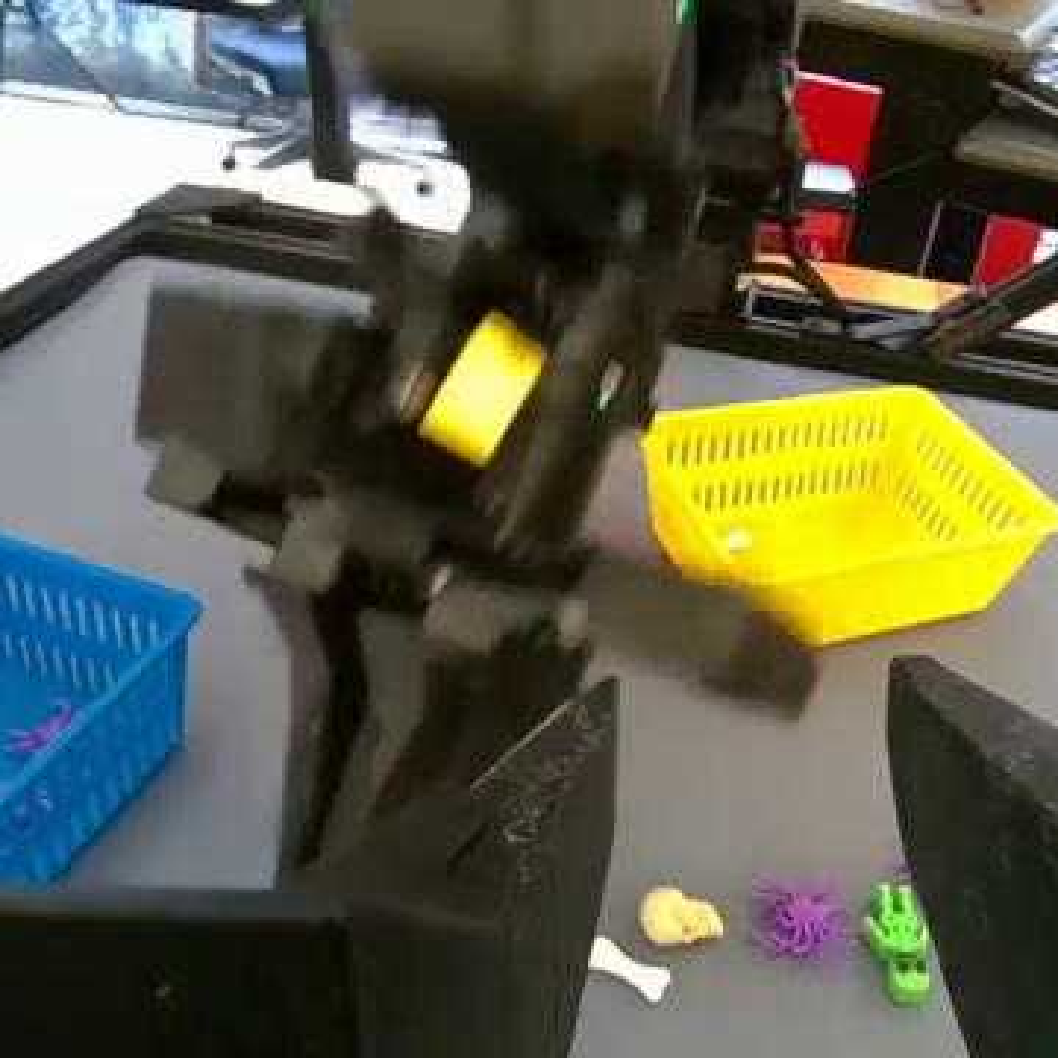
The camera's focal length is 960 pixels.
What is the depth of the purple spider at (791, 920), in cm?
29.5
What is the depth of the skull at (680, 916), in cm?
29.1
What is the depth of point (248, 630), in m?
0.368
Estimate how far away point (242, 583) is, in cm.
38.7
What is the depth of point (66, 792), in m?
0.268
